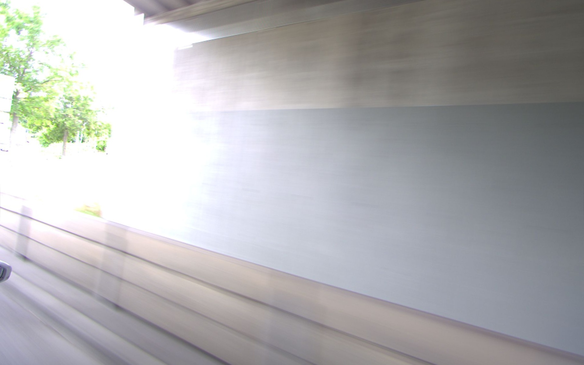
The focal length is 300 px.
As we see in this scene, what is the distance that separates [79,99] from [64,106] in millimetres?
2163

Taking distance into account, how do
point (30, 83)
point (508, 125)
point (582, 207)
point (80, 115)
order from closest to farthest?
point (582, 207), point (508, 125), point (30, 83), point (80, 115)

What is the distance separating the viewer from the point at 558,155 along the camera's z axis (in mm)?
3215

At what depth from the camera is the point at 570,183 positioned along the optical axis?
10.3 feet

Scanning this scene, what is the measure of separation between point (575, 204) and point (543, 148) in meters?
0.64

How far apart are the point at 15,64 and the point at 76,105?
9988 millimetres

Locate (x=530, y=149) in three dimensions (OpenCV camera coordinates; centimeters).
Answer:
(263, -44, 332)

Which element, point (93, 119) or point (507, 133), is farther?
point (93, 119)

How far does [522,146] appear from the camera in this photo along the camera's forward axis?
11.1 ft

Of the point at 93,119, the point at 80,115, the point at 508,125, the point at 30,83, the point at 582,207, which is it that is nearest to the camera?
the point at 582,207

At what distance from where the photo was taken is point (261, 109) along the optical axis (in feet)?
17.1

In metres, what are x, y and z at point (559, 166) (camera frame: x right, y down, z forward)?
(2.84, -0.25, 3.20)

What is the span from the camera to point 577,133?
3.16 meters

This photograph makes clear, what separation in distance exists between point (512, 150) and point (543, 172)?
37 centimetres

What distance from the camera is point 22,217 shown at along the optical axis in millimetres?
4095

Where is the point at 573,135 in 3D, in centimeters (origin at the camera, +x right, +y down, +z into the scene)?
(295, -56, 316)

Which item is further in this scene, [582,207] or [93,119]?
[93,119]

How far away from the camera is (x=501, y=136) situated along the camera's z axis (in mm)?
3479

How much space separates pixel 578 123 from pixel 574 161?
1.24 feet

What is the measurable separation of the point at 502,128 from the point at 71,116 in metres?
34.0

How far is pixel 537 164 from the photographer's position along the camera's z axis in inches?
130

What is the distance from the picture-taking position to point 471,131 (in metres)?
3.64
